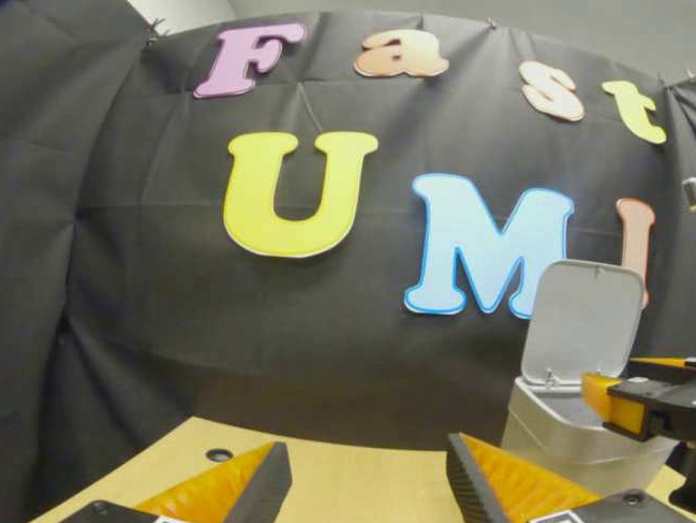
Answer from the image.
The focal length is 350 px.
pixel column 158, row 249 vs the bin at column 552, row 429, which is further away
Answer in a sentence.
Comparing pixel column 158, row 249 with the bin at column 552, row 429, the object at greater depth is pixel column 158, row 249.
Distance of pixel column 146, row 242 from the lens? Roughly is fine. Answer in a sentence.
From the lens, pixel column 146, row 242 is about 73 centimetres away.
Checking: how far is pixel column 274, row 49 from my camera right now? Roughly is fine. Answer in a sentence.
Relative to the camera, pixel column 274, row 49 sits at a depth of 79 centimetres.
